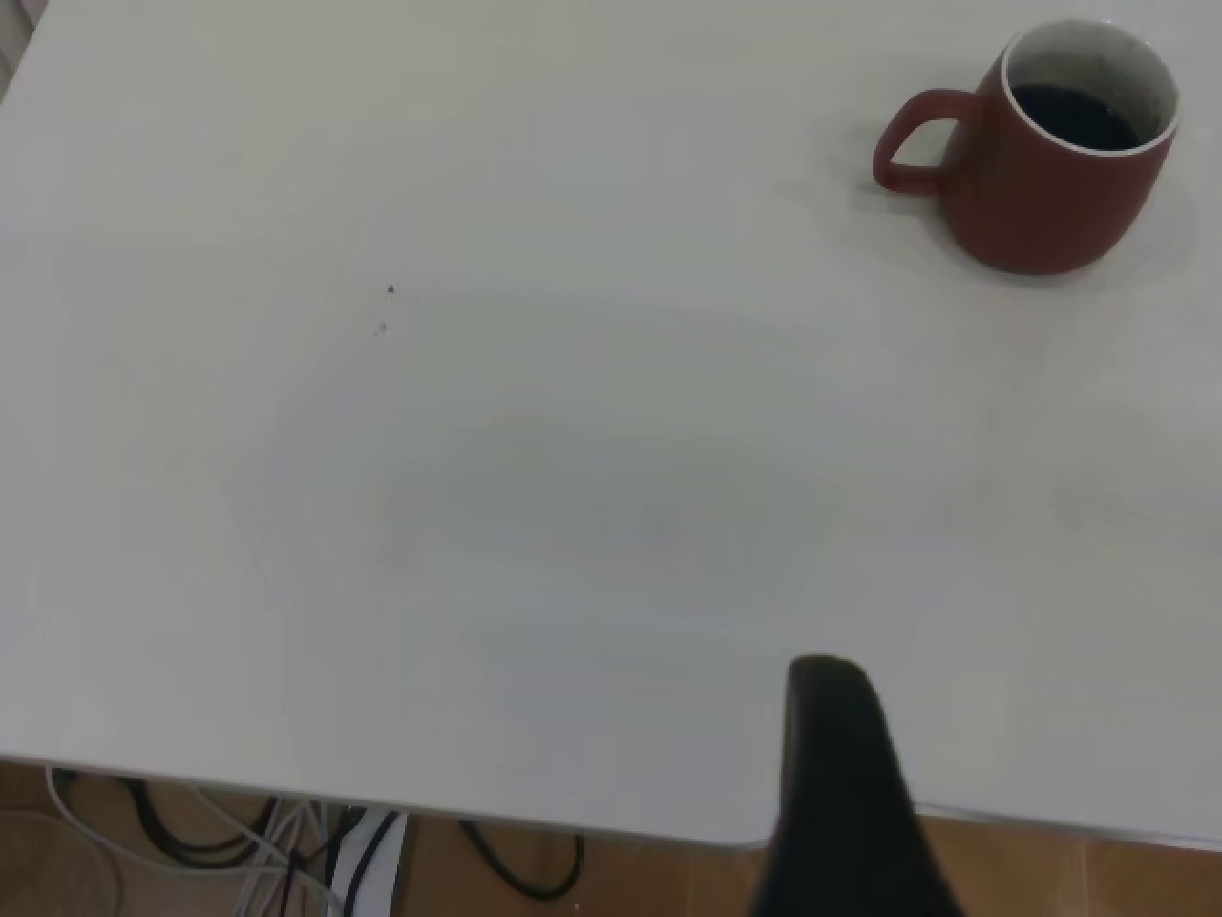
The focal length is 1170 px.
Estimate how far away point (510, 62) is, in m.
0.62
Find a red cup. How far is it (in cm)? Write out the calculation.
Pixel: (1037, 201)
Endpoints: (979, 88), (1138, 211)
Size in pixels = sqrt((1138 - 979)**2 + (211 - 88)**2) = 201 px
Actual size ~ 8.9 cm
Depth = focal length * actual size / size in pixels = 1170 * 8.9 / 201 = 51.8 cm
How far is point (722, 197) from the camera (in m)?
0.58
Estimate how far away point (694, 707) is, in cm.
47.0
